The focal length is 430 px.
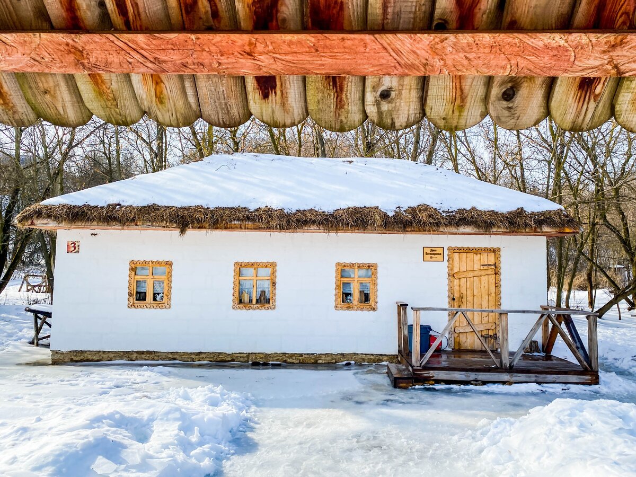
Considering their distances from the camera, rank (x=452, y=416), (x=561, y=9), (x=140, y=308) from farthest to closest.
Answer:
(x=140, y=308) → (x=452, y=416) → (x=561, y=9)

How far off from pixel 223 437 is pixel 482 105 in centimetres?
443

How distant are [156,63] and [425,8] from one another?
994 millimetres

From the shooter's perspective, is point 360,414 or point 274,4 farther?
point 360,414

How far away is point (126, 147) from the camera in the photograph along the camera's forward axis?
67.1 feet

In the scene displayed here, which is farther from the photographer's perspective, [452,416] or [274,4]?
[452,416]

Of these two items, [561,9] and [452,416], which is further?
[452,416]

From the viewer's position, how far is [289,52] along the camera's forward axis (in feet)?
5.11

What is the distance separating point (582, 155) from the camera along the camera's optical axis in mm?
16344

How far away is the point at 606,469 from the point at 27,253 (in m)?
27.4

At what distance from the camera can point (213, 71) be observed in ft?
5.31

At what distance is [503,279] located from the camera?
29.5 feet

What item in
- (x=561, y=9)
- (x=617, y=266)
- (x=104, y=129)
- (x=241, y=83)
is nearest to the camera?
(x=561, y=9)

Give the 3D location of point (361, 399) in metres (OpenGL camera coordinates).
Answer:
(0.64, -2.40, -6.44)

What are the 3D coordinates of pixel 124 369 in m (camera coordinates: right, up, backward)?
(-3.55, -2.41, -7.98)

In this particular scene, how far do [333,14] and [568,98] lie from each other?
101cm

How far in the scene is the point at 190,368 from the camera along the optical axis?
8.26 meters

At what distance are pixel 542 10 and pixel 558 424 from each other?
4.29 meters

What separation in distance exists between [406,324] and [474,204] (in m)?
2.87

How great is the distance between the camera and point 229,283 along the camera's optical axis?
8953 millimetres

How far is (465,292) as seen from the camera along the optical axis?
898 centimetres

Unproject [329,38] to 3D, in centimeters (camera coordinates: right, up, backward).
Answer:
(4, 70, -152)

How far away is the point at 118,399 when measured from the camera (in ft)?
19.2
